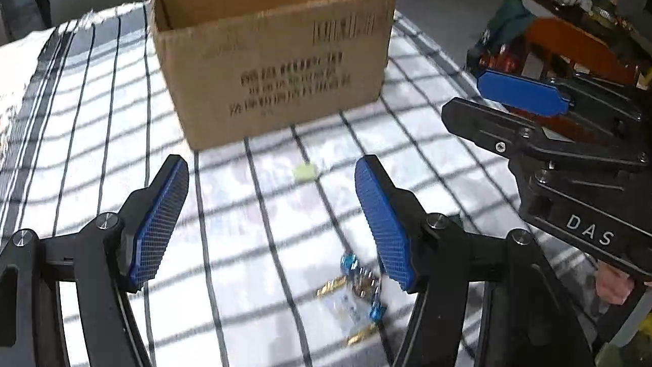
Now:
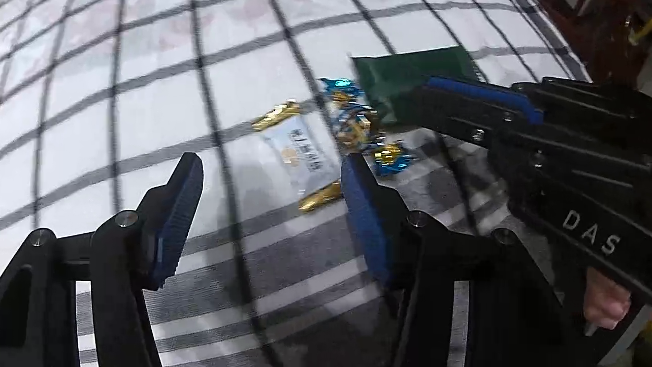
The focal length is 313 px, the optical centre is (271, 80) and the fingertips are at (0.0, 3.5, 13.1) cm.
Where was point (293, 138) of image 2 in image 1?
[344, 302]
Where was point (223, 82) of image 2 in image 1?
[292, 263]
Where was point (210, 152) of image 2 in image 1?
[288, 312]
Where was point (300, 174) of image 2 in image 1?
[348, 324]
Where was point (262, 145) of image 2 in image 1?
[322, 307]
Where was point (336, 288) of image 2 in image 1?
out of view
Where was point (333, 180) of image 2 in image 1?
[369, 324]
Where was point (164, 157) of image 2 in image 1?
[256, 315]
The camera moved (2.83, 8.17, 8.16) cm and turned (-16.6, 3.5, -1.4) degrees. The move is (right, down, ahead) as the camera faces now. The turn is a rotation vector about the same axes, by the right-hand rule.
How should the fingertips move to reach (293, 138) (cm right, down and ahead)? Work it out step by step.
In image 1: (344, 302)
Lens distortion: too large to triangulate
Depth by eye ≈ 15.8 cm
Right of the camera = (x − centre x) × depth / focal length = (293 − 271) × 15.8 / 313 = 1.1 cm
Down from the camera = (y − centre y) × depth / focal length = (138 − 80) × 15.8 / 313 = 2.9 cm
From the fingertips = (right, down, depth) − fingertips = (1.1, 2.9, 15.8) − (0.0, 3.5, 13.1) = (1.1, -0.6, 2.7) cm
Between the fingers? no
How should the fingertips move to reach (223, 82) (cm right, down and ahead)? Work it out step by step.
In image 1: (292, 263)
Lens distortion: too large to triangulate
Depth by eye ≈ 18.8 cm
Right of the camera = (x − centre x) × depth / focal length = (223 − 271) × 18.8 / 313 = -2.9 cm
Down from the camera = (y − centre y) × depth / focal length = (82 − 80) × 18.8 / 313 = 0.1 cm
From the fingertips = (right, down, depth) − fingertips = (-2.9, 0.1, 18.8) − (0.0, 3.5, 13.1) = (-2.9, -3.4, 5.7) cm
Between the fingers? no
